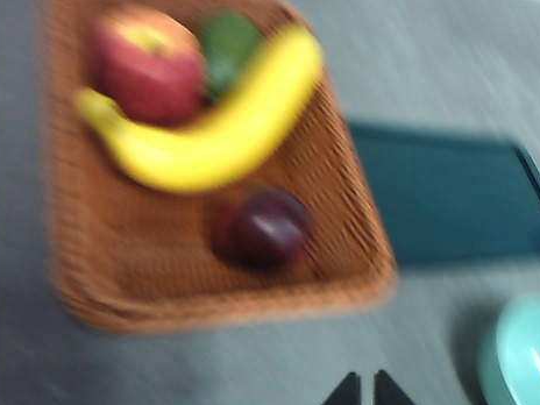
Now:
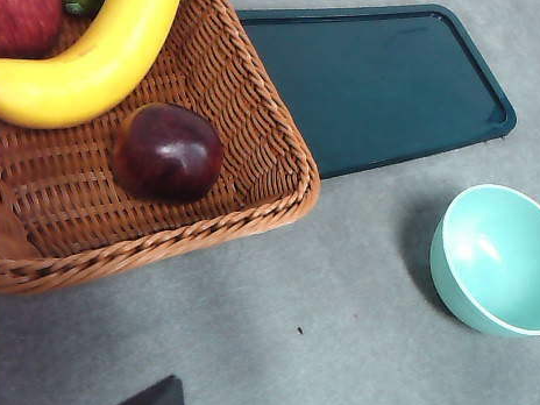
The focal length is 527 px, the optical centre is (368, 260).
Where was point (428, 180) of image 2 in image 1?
[486, 290]
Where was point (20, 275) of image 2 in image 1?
[121, 313]
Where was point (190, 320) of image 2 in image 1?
[249, 385]
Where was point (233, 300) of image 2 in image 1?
[291, 373]
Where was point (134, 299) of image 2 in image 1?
[203, 355]
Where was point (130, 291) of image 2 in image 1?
[201, 347]
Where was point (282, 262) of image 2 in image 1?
[341, 344]
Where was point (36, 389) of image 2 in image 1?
out of view
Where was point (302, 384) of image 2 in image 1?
out of view
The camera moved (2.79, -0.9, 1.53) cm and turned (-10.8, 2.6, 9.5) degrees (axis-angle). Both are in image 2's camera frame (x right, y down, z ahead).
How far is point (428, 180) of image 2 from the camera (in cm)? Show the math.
In image 1: (486, 290)
Lens distortion: small
With the camera's turn undone = (486, 290) rotated by (10.8, -2.6, -9.5) degrees = (457, 173)
Disparity in x = 457 - 428 = 29 px
Pixels from centre = 457 - 368 = 89 px
Depth = (focal length * move right - pixels from centre * move ahead) / disparity = (527 * 2.79 - 89 * 1.53) / 29 = (1470.33 - 136.17) / 29 = 1334.16 / 29 = 46.0 cm
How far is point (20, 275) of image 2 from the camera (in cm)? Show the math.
In image 1: (121, 313)
Lens distortion: small
With the camera's turn undone = (121, 313) rotated by (10.8, -2.6, -9.5) degrees = (98, 257)
Disparity in x = 98 - 20 = 78 px
Pixels from centre = 98 - 368 = -270 px
Depth = (focal length * move right - pixels from centre * move ahead) / disparity = (527 * 2.79 - (-270) * 1.53) / 78 = (1470.33 - (-413.1)) / 78 = 1883.43 / 78 = 24.1 cm
